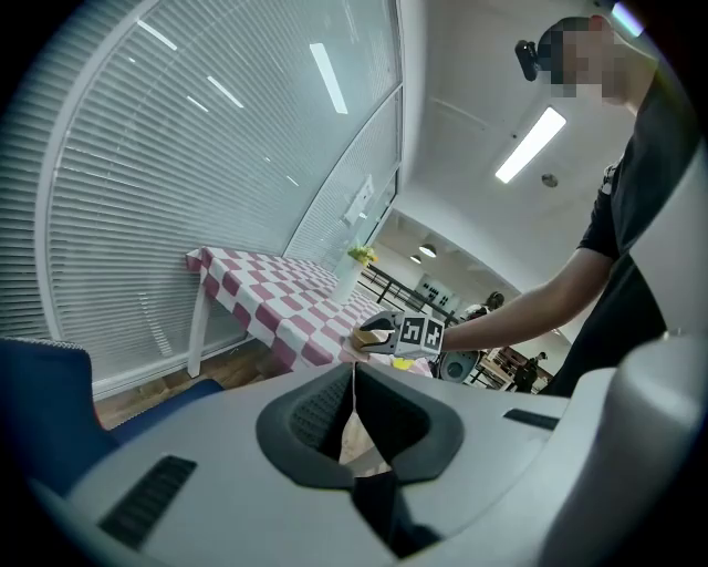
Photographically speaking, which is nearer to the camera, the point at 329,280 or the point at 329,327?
the point at 329,327

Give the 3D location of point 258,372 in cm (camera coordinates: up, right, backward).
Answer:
(-68.4, -72.5, -103.8)

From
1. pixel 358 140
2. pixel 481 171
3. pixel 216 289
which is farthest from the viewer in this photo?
pixel 481 171

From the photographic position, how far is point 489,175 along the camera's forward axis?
2.152 meters

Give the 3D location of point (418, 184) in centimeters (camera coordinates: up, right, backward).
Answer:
(189.8, 123.0, -290.2)

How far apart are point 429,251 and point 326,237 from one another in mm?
3529

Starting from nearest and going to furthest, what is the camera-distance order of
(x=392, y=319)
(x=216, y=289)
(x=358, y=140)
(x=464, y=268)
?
(x=392, y=319)
(x=216, y=289)
(x=358, y=140)
(x=464, y=268)

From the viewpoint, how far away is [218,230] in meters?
0.573

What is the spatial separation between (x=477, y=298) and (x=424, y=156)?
3745mm

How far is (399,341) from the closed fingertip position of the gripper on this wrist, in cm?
24.5

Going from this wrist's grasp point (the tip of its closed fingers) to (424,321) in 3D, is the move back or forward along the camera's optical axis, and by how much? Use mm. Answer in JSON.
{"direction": "forward", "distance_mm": 196}

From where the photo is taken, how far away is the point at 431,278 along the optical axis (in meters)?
4.442

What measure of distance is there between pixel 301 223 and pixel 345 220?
2.269 ft

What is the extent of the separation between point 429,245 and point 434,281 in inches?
40.69

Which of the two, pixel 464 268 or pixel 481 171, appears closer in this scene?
pixel 481 171

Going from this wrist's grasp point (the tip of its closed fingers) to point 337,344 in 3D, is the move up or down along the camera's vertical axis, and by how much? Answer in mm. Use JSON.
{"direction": "down", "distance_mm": 144}

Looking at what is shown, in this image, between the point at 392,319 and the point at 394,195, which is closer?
the point at 392,319

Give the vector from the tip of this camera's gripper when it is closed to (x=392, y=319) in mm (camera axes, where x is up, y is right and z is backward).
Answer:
(-41, 79, -284)

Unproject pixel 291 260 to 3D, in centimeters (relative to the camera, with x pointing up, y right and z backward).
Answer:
(14.0, -45.7, -112.5)

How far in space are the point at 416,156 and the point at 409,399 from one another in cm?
329.3

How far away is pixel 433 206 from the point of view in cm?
286.0

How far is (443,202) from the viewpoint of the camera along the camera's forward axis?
2.792 m

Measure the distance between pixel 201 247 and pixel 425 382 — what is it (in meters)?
0.815

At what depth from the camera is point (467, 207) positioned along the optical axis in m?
2.654

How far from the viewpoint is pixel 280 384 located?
72mm

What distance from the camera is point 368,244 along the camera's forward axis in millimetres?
3199

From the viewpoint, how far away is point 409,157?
6.912ft
